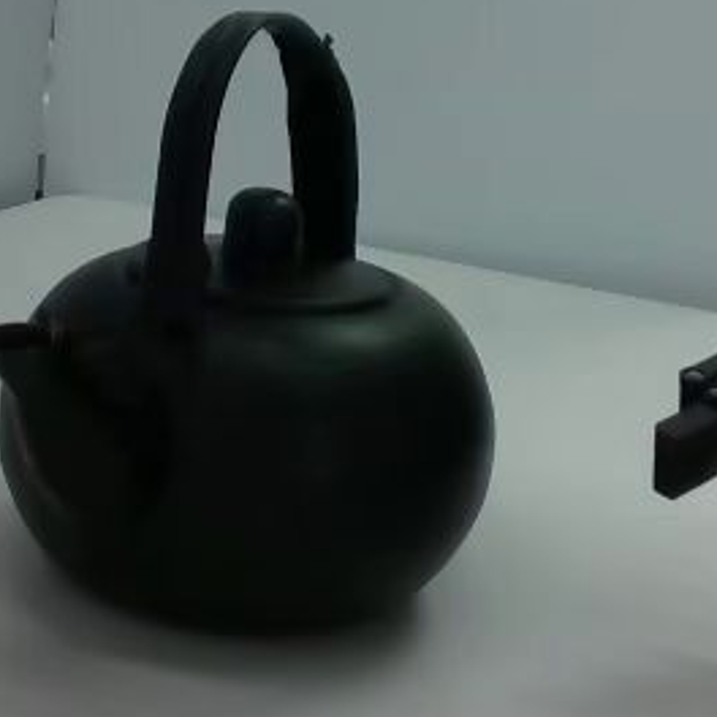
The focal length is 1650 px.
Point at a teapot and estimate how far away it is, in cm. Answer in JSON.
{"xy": [248, 414], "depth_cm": 39.2}
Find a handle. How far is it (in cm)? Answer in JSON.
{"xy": [319, 101], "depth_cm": 45.9}
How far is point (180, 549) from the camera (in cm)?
39.5
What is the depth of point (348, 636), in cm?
43.0
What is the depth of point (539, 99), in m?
0.843
